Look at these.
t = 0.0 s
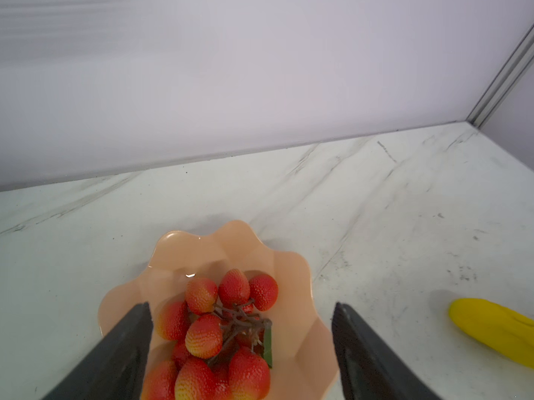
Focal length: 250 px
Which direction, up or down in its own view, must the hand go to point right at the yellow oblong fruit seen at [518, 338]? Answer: down
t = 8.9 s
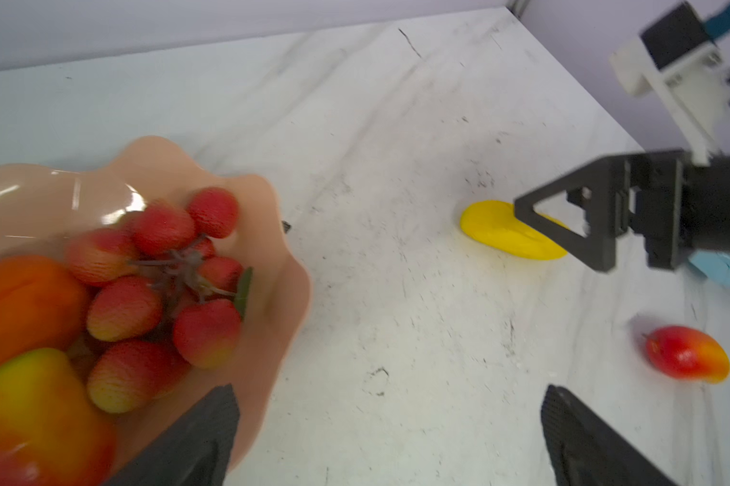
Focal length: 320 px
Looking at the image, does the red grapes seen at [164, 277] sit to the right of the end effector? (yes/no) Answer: no
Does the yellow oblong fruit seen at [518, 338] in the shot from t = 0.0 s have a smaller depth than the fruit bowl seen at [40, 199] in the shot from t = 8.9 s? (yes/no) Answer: no
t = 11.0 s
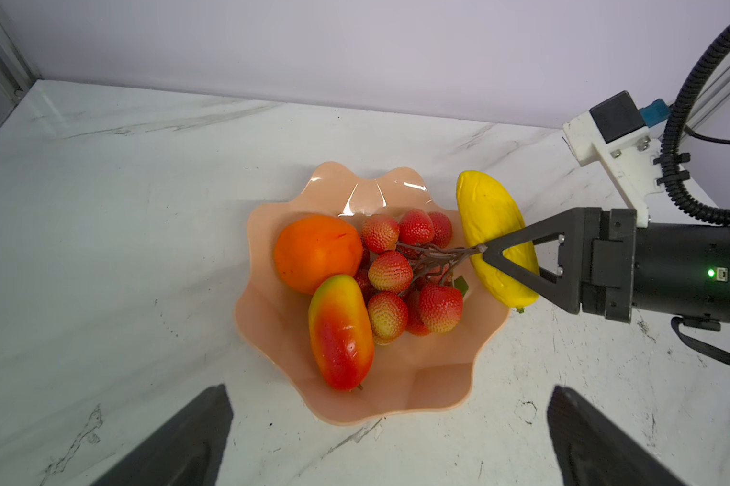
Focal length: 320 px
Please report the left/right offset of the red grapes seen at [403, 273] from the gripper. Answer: right by 1.1 centimeters
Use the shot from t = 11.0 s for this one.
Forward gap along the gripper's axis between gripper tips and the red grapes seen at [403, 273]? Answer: approximately 17.4 centimeters
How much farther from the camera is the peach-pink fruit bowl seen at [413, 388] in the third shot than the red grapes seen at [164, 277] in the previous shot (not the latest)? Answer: 5.3 centimeters
